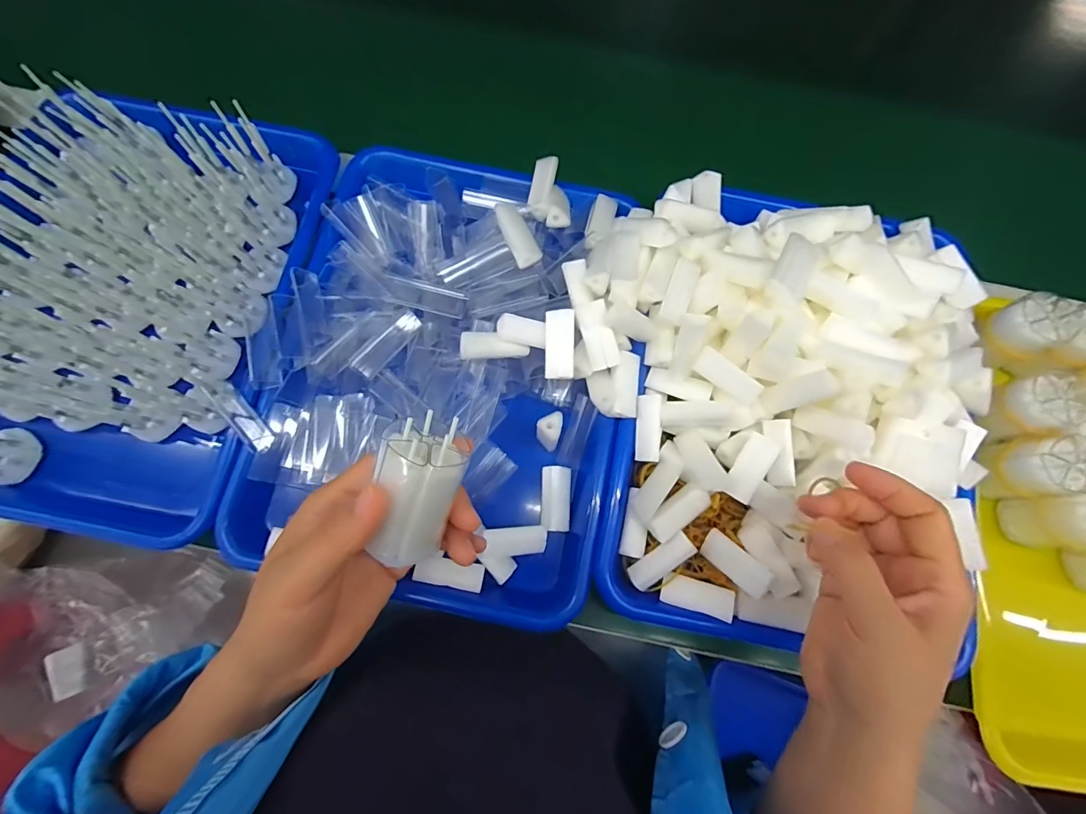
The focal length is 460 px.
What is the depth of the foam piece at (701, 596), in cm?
30.0
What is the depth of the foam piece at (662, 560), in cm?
30.0
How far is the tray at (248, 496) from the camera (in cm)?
32.7
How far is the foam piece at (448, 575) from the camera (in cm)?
30.7
